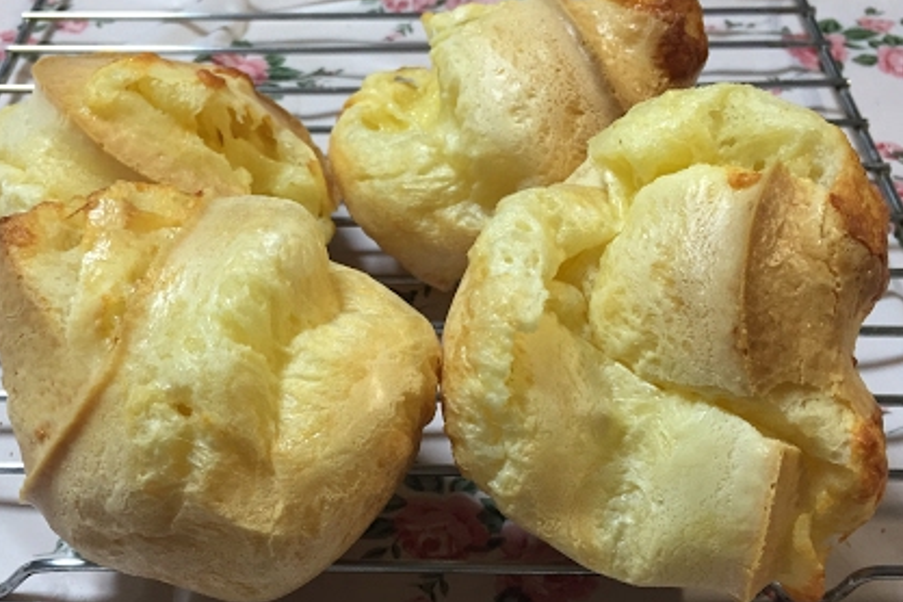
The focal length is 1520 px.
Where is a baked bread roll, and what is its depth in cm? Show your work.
Pixel: (681, 349)
Opposite edges: (637, 583), (733, 85)
Apparent size = √((733 - 637)² + (583 - 85)²) = 507 px
Real size ≈ 8.8 cm
Distance from the camera = focal length × real size / apparent size = 1520 × 8.8 / 507 = 26.4 cm
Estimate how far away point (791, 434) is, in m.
0.261
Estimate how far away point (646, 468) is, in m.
0.266
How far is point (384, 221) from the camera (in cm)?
32.7
